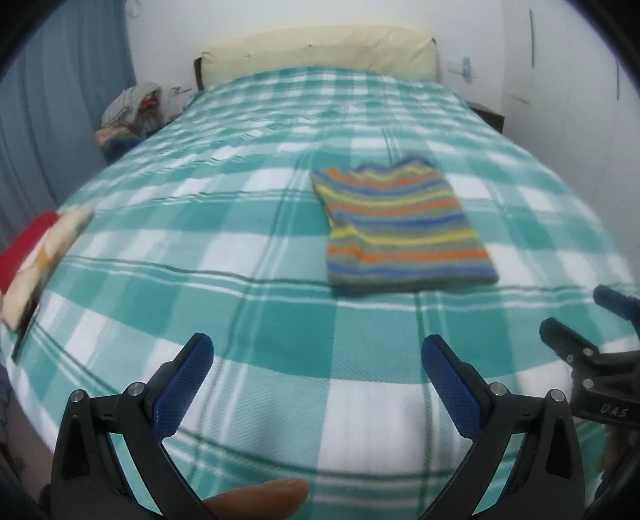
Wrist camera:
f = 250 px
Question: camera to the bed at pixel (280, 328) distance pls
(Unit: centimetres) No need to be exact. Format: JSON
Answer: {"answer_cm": 22}

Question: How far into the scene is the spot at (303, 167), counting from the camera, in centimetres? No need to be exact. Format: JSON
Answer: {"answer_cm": 44}

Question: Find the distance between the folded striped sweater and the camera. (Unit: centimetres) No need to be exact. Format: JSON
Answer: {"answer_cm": 29}

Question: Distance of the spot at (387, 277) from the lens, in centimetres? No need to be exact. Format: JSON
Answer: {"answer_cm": 24}

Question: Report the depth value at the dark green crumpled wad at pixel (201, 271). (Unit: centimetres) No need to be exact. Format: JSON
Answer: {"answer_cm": null}

